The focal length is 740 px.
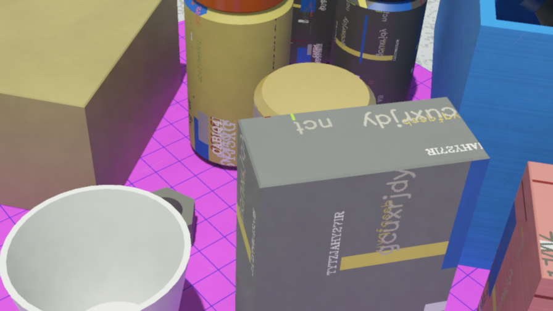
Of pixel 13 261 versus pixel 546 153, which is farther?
pixel 546 153

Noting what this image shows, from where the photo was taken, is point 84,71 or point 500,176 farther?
point 84,71

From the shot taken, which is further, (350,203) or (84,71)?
(84,71)

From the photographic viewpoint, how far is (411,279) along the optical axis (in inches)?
12.33

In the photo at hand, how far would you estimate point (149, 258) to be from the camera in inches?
16.05

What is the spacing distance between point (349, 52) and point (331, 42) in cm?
8.6

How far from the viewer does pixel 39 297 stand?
38.6cm

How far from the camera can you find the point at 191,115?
519 millimetres

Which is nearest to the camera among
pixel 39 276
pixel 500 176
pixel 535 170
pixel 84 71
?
pixel 535 170

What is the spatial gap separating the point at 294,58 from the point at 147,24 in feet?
0.526

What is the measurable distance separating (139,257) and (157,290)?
22mm

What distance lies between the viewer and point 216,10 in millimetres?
453

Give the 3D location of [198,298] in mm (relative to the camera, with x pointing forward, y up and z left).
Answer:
(439, -85, 47)

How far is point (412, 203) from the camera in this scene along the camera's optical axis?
28.2cm

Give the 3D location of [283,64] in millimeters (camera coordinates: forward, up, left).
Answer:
(491, 61, -5)

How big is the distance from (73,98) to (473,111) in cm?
22.5

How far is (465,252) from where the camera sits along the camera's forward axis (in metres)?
0.461

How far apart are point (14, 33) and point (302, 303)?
286mm

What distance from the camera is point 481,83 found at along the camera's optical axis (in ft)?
1.258

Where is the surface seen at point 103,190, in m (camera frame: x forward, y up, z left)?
(0.391, -0.018, 0.092)

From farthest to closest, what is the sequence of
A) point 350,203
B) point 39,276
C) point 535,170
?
1. point 39,276
2. point 535,170
3. point 350,203

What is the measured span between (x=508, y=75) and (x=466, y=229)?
0.113 meters

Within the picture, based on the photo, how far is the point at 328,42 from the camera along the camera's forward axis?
2.031ft
